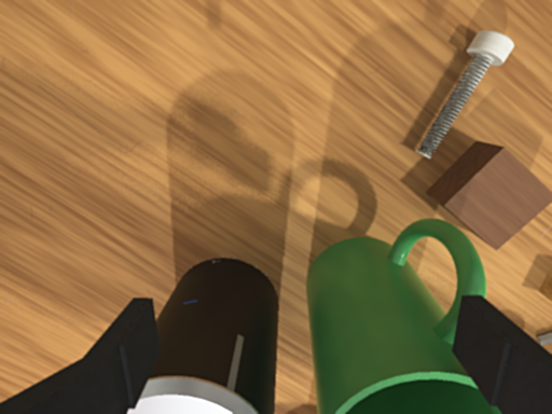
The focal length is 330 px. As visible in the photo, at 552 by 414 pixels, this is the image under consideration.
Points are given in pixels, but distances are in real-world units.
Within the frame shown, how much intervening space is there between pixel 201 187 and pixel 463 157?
16.1 centimetres

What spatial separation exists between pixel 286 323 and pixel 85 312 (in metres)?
0.149

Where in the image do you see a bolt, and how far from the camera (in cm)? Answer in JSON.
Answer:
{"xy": [482, 55], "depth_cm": 17.3}

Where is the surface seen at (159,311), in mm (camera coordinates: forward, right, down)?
(245, -86, 76)

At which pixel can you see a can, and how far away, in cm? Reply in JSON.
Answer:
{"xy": [216, 343], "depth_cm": 14.8}

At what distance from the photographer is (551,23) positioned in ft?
0.587

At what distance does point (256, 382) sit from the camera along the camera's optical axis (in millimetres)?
144

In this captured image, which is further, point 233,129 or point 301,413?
point 301,413

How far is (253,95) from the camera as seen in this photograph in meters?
0.196

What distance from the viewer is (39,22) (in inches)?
7.38

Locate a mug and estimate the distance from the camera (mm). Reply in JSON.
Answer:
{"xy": [390, 327], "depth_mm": 136}

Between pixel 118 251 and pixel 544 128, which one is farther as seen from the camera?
pixel 118 251

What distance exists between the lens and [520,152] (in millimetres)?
201

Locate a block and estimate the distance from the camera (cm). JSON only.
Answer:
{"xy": [491, 193], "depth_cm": 18.1}

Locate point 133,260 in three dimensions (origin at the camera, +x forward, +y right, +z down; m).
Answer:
(0.232, -0.099, 0.037)

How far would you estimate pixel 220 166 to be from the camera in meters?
0.210

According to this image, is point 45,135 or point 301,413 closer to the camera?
point 45,135

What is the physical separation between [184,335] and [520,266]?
218mm

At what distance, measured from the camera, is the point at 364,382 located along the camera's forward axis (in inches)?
4.65

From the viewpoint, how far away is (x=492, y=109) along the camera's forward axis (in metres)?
0.194

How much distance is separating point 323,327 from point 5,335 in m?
0.253
